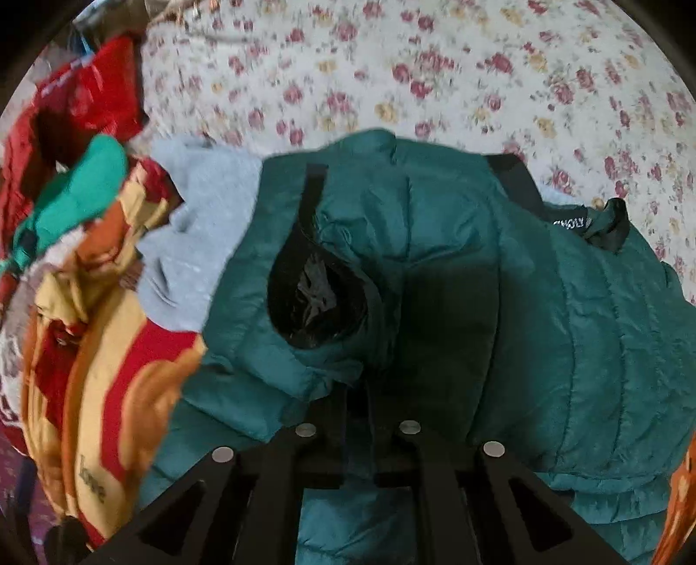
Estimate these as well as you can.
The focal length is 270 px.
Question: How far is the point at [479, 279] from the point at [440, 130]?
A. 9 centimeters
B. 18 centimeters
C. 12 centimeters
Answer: B

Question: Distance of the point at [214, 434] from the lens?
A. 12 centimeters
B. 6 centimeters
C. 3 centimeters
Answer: A

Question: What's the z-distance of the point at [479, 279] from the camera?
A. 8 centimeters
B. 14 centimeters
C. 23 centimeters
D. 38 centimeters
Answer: B

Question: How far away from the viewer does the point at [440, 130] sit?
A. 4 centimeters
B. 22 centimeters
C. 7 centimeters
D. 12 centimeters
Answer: B

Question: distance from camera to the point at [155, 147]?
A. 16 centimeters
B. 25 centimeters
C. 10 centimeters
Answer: B

